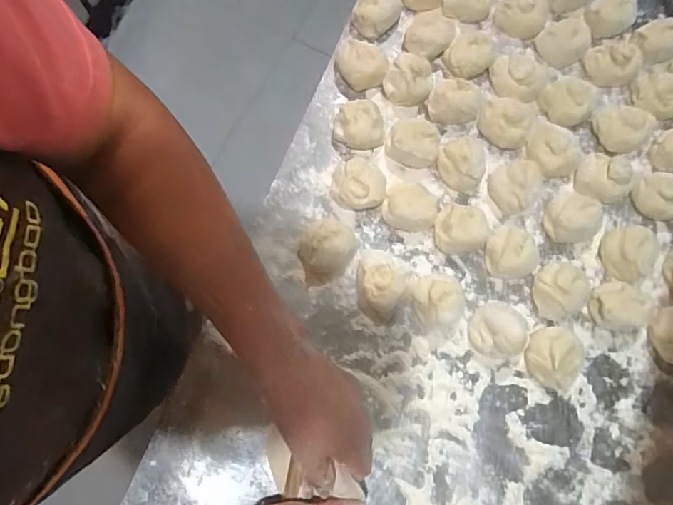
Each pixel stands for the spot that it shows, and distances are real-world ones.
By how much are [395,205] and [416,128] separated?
90 millimetres

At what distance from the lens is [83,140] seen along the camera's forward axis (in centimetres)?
26.5

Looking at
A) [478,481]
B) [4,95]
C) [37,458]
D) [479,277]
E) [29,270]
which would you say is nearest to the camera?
[4,95]

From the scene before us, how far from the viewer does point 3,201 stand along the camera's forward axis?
21.6 centimetres

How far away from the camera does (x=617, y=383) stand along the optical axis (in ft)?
1.56

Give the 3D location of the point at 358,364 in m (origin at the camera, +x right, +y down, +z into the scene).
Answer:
(0.022, 0.111, 0.475)

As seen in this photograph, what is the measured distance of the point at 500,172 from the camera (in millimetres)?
516

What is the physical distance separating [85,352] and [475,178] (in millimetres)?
388

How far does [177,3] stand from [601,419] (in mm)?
1445

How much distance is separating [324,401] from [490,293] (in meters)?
0.23

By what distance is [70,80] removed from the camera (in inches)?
9.61

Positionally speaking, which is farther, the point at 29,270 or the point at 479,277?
the point at 479,277

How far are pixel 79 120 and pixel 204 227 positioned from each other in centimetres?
9.9

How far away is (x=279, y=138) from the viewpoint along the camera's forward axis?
153.3 cm

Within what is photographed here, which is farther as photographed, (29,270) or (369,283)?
(369,283)

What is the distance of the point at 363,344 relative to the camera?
0.48 meters

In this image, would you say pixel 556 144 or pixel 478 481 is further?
pixel 556 144

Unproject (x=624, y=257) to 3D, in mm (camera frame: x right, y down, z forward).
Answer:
(279, 5, 469)

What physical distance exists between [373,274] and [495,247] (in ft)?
0.42

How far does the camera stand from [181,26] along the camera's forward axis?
139.7cm

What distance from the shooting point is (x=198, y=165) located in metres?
0.32

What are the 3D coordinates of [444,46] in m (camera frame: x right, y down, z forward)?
(0.121, -0.231, 0.538)

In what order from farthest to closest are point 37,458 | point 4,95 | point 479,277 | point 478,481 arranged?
point 479,277 > point 478,481 > point 37,458 > point 4,95
